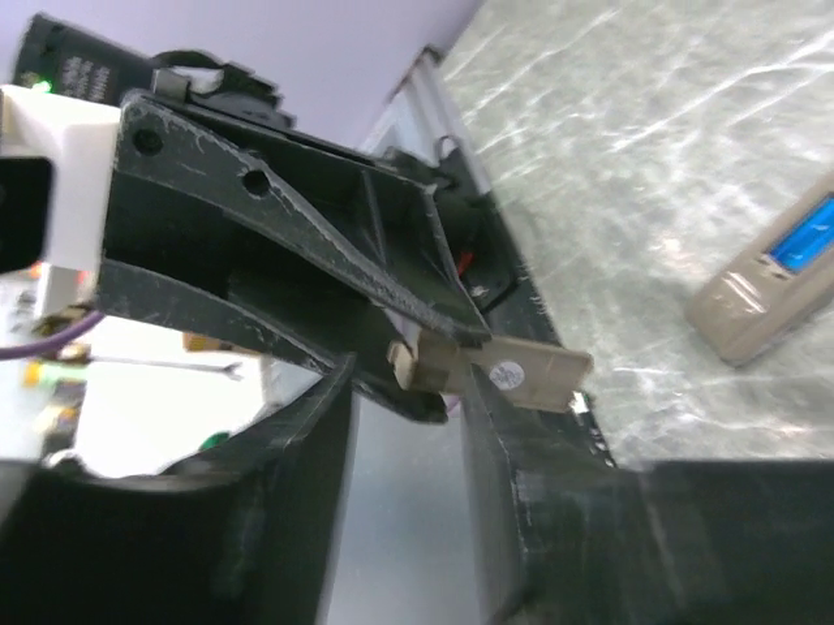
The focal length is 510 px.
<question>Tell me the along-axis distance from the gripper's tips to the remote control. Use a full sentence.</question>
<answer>Along where the gripper points, the separation between its tips and the remote control is 12 centimetres.</answer>
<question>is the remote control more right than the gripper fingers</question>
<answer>Yes.</answer>
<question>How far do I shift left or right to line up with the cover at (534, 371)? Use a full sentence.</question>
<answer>The horizontal offset in the image from the tool tip to the cover is 4 centimetres to the right.</answer>
